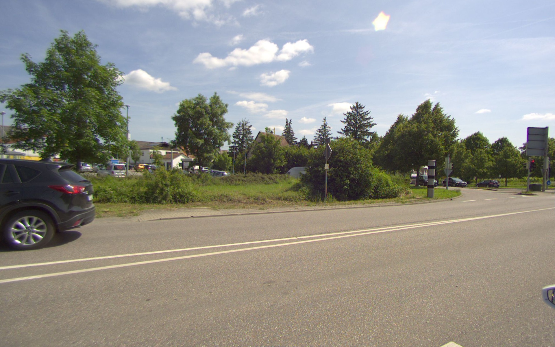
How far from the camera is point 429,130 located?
3226 centimetres

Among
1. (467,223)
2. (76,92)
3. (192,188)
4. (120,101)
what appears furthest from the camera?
(120,101)

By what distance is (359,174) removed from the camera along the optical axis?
20121 mm

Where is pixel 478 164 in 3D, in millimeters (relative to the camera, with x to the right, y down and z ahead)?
(48572, -2621, 69366)

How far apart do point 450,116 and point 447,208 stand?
24488 mm

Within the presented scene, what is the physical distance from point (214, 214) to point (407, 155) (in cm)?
2861

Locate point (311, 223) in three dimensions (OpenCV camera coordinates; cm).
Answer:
(96, 140, 855)

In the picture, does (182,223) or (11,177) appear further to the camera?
(182,223)

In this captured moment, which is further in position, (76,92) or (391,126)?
(391,126)

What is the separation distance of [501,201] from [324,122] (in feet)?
190

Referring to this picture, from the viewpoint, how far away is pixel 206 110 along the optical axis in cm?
2539

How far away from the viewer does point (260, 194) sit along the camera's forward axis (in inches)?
691

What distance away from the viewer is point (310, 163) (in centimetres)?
2398

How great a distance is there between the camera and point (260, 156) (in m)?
39.2

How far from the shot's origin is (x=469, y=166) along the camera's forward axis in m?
68.2

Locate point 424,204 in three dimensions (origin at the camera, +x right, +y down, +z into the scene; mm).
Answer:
(7386, 1389, 14517)

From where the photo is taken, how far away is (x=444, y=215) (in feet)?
34.3

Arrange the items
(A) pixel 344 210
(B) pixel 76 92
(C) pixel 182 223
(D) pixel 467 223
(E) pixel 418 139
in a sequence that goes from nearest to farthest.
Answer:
(C) pixel 182 223 → (D) pixel 467 223 → (A) pixel 344 210 → (B) pixel 76 92 → (E) pixel 418 139

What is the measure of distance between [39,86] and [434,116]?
35.0 metres

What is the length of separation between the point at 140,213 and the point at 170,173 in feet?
19.4

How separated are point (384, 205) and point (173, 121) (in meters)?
19.8

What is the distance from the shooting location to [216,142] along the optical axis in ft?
85.6
